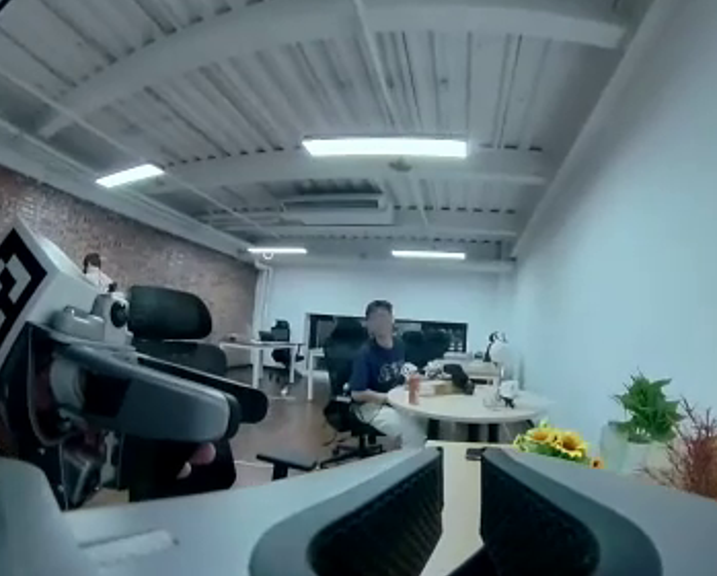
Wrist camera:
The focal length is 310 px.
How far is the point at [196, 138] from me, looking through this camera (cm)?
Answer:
357.1
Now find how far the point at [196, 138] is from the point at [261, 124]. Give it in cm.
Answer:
99.1
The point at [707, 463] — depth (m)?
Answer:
0.228
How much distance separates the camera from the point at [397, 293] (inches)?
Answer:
200.1
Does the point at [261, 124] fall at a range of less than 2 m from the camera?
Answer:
No
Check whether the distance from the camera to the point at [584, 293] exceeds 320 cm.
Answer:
No
